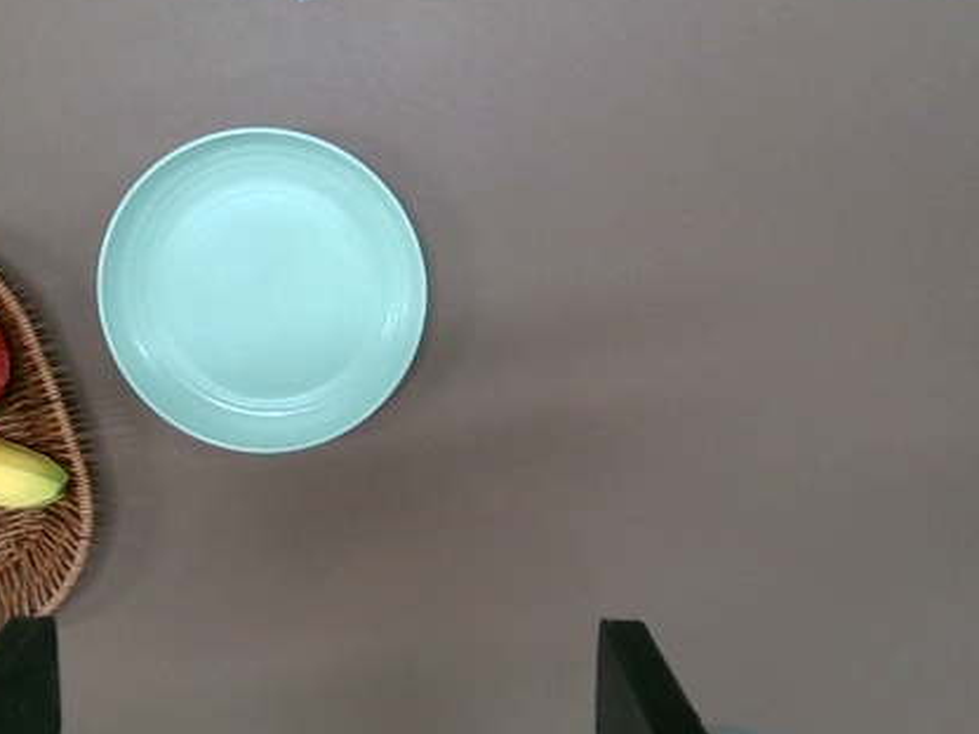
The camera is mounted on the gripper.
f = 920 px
the pale mint plate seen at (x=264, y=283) sideways distance from gripper: 66 mm left
jaw tips to the pale mint plate forward along the gripper's axis: 400 mm
